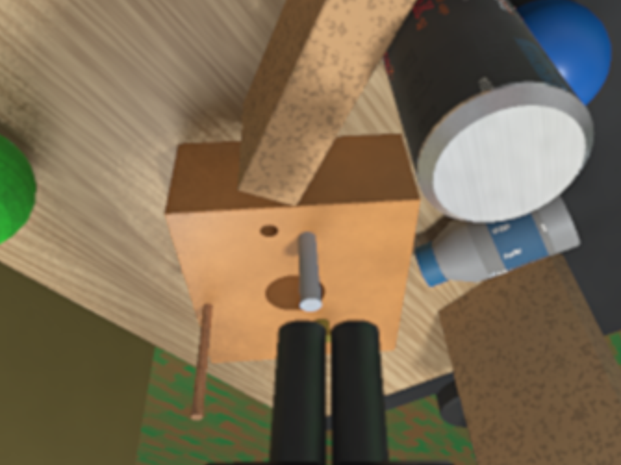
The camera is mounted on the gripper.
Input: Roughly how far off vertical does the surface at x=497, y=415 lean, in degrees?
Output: 0°.
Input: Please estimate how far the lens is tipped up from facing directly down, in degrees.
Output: 47°.
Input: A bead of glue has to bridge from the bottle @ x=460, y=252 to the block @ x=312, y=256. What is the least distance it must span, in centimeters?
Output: 1.4 centimeters.
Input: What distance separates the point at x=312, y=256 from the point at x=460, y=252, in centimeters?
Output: 11.6 centimeters.
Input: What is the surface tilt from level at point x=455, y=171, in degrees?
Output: 0°.
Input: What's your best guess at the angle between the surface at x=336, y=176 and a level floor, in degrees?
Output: 90°.
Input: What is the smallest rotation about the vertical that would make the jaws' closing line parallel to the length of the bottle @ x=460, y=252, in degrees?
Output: 29°.
